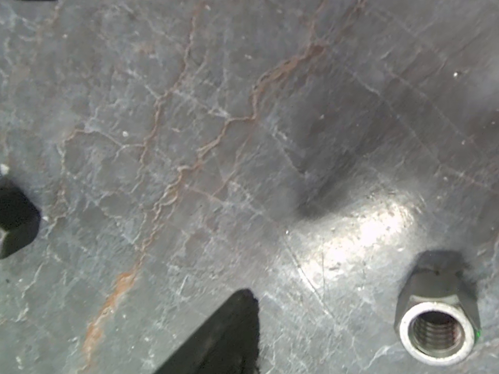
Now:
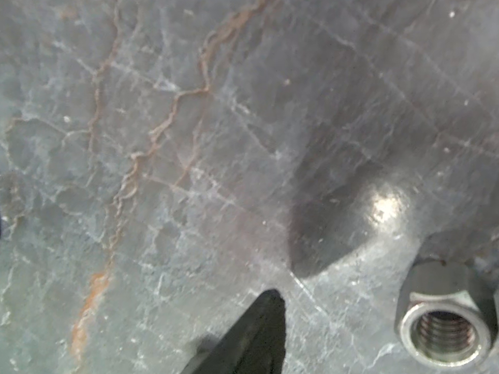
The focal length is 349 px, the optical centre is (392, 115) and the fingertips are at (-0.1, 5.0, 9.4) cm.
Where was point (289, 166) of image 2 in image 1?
[315, 185]
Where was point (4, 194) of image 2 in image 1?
[50, 196]
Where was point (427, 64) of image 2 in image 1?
[435, 111]
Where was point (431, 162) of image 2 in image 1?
[433, 187]
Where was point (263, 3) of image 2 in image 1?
[310, 55]
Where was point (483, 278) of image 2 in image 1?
[469, 287]
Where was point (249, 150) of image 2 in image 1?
[283, 169]
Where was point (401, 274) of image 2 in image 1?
[400, 282]
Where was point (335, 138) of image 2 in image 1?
[356, 164]
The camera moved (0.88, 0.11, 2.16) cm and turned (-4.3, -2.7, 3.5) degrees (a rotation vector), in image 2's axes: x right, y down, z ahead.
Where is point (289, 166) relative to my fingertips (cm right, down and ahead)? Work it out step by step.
In image 1: (315, 185)
Lens distortion: small
With the camera's turn undone = (315, 185) rotated by (4.3, 2.7, -3.5) degrees = (336, 162)
Disparity in x = 336 - 289 = 47 px
Pixels from centre = 336 - 392 = -56 px
Depth = (focal length * move right - pixels from centre * move ahead) / disparity = (349 * 0.88 - (-56) * 2.16) / 47 = (307.12 - (-120.96)) / 47 = 428.08 / 47 = 9.1 cm
Right of the camera = (x - centre x) * depth / focal length = (289 - 392) * 9.1 / 349 = -2.7 cm
Down from the camera = (y - centre y) * depth / focal length = (166 - 115) * 9.1 / 349 = 1.3 cm
Offset = (right, down, depth) - fingertips = (-2.7, 1.3, 9.1) - (-0.1, 5.0, 9.4) = (-2.6, -3.7, -0.3) cm
Between the fingers? no
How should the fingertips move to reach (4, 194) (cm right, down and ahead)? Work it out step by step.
In image 1: (50, 196)
Lens distortion: small
With the camera's turn undone = (50, 196) rotated by (4.3, 2.7, -3.5) degrees = (90, 185)
Disparity in x = 90 - 4 = 86 px
Pixels from centre = 90 - 392 = -302 px
Depth = (focal length * move right - pixels from centre * move ahead) / disparity = (349 * 0.88 - (-302) * 2.16) / 86 = (307.12 - (-652.32)) / 86 = 959.44 / 86 = 11.2 cm
Right of the camera = (x - centre x) * depth / focal length = (4 - 392) * 11.2 / 349 = -12.5 cm
Down from the camera = (y - centre y) * depth / focal length = (194 - 115) * 11.2 / 349 = 2.5 cm
Offset = (right, down, depth) - fingertips = (-12.5, 2.5, 11.2) - (-0.1, 5.0, 9.4) = (-12.4, -2.5, 1.8) cm
Between the fingers? no
